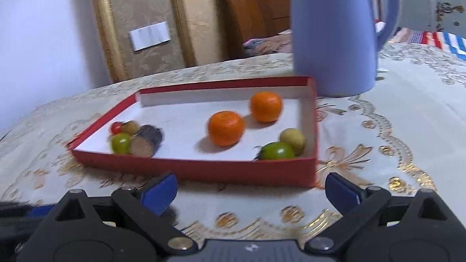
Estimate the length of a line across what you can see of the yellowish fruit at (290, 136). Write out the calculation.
Physical size ≈ 2.8 cm
Endpoints: (283, 130), (304, 148)
Apparent size = √((304 − 283)² + (148 − 130)²) = 28 px
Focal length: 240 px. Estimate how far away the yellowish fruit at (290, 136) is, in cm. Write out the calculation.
Distance from the camera = focal length × physical size ÷ apparent size = 240 × 2.8 ÷ 28 = 24.0 cm
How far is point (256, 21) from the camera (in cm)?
125.3
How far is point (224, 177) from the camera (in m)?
0.216
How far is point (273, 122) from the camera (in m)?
0.313
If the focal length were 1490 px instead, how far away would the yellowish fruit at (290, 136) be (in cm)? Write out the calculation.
Distance from the camera = focal length × physical size ÷ apparent size = 1490 × 2.8 ÷ 28 = 149.0 cm
